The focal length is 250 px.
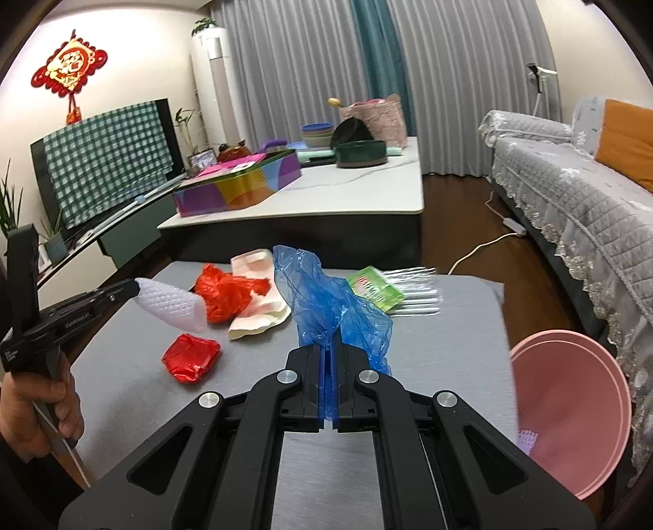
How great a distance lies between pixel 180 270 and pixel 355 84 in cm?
198.4

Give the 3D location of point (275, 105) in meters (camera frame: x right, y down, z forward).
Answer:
(-0.467, -1.499, 1.928)

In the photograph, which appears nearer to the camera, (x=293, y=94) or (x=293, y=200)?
(x=293, y=200)

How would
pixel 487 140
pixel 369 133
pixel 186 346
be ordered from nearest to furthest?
1. pixel 186 346
2. pixel 369 133
3. pixel 487 140

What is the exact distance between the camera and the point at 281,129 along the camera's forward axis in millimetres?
2061

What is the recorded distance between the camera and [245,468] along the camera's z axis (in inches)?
1.67

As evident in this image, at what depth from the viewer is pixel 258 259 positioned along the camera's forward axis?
0.361 m

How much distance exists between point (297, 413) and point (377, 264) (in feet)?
1.054

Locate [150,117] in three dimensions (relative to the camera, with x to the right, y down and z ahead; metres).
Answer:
(-1.204, -1.031, 1.167)

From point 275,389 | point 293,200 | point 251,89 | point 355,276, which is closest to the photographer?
point 275,389

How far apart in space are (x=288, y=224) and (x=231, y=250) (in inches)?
5.96

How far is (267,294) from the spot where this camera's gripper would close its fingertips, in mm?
235

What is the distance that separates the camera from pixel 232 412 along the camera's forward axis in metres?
0.068

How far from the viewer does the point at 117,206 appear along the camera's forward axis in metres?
1.091

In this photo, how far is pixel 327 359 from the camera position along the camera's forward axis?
0.325ft

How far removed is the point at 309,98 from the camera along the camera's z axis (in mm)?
1834

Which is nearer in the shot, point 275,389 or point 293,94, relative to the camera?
point 275,389

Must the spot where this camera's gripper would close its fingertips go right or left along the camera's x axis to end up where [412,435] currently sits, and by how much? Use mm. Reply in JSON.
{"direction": "right", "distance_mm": 21}

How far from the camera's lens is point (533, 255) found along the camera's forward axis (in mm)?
792

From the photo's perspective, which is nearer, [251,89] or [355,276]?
[355,276]

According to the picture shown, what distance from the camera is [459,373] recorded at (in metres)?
0.210

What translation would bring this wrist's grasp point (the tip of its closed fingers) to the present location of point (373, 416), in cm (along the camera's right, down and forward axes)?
(1.3, 0.9, -6.4)

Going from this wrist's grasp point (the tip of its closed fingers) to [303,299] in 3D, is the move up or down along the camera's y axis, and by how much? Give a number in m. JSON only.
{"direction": "up", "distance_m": 0.022}

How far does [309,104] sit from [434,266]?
1.826 meters

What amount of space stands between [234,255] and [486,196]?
1610mm

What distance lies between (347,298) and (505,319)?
2.328ft

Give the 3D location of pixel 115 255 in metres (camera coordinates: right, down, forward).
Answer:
(-1.153, -0.071, 1.012)
